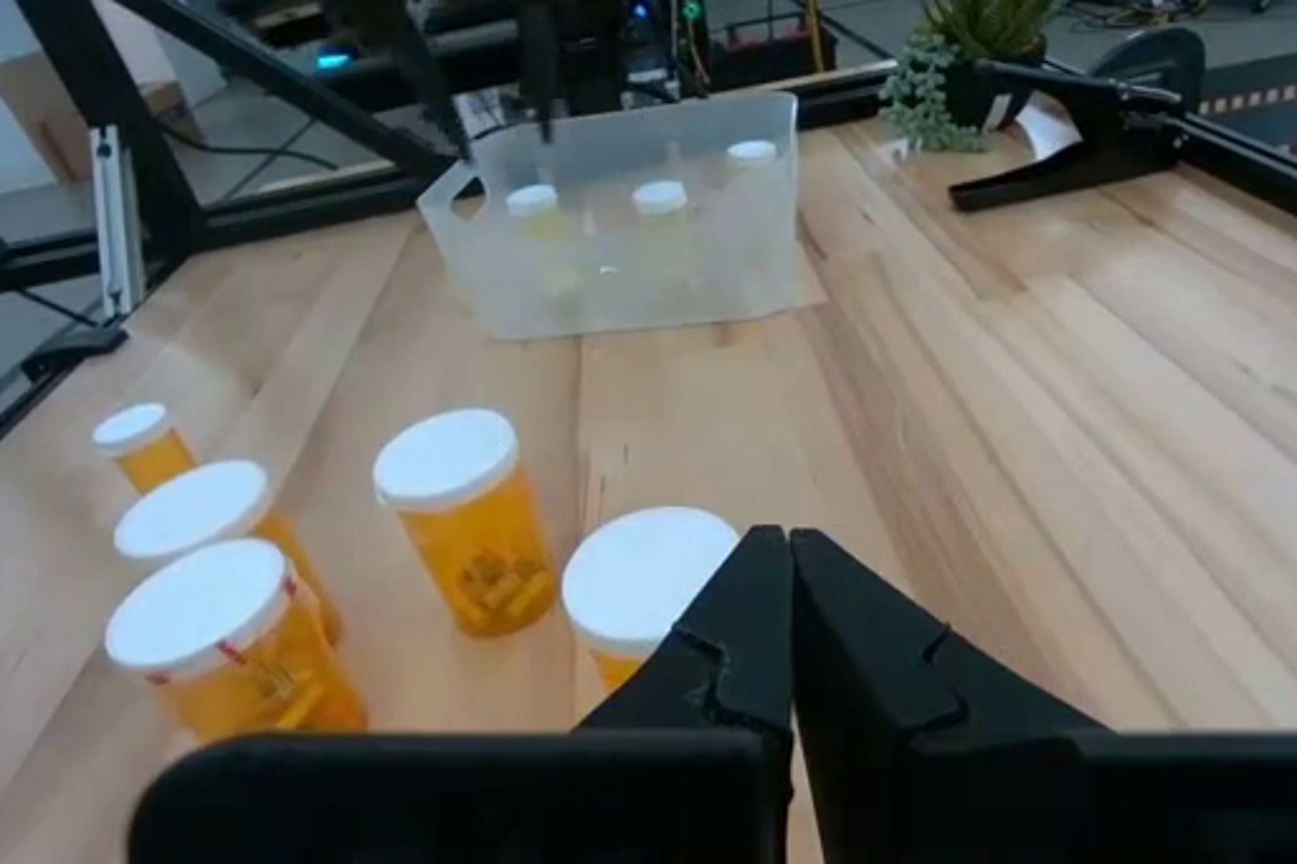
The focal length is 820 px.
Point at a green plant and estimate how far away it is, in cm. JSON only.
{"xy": [994, 6], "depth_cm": 56.3}
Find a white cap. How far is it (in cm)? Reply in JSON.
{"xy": [639, 568], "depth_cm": 19.9}
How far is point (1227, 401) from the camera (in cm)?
32.3
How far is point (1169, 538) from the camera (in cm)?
27.1
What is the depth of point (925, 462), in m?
0.32
